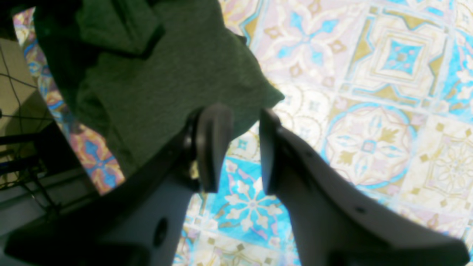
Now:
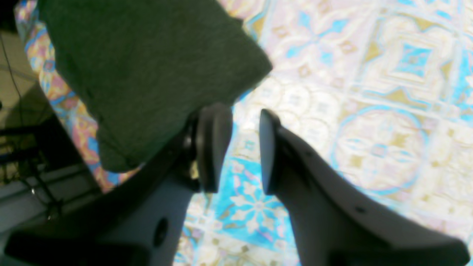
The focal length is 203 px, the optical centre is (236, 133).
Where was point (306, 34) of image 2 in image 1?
[295, 35]
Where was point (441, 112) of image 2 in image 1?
[430, 108]
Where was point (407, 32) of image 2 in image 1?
[395, 30]
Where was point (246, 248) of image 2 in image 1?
[241, 246]
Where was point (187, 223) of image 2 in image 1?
[184, 223]
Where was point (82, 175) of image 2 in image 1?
[81, 180]
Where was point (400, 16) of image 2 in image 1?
[387, 15]
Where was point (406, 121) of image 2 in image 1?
[396, 118]
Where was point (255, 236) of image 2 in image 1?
[249, 234]
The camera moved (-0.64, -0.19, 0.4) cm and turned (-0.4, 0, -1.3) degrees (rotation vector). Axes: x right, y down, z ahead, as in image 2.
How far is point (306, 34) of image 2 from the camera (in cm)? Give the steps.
In image 1: (295, 35)
Lens distortion: small
Corrected for the turn = (295, 35) rotated by (0.4, 0, 1.3) degrees = (297, 35)
Disparity in x = 297 - 306 = -9 px, too small to triangulate
Depth by eye ~ 19.2 cm
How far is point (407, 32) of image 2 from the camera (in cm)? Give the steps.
In image 1: (395, 30)
Lens distortion: small
Corrected for the turn = (395, 30) rotated by (0.4, 0, 1.3) degrees = (398, 32)
Disparity in x = 398 - 407 = -9 px, too small to triangulate
Depth by eye ~ 18.4 cm
